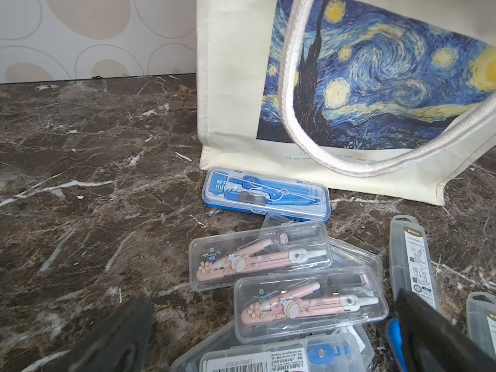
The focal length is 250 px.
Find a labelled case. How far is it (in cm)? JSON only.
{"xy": [228, 256], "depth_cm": 23.5}
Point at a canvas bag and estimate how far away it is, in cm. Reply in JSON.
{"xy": [423, 25], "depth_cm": 20.5}
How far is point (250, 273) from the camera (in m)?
0.229
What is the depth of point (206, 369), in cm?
17.1
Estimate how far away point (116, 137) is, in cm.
33.1
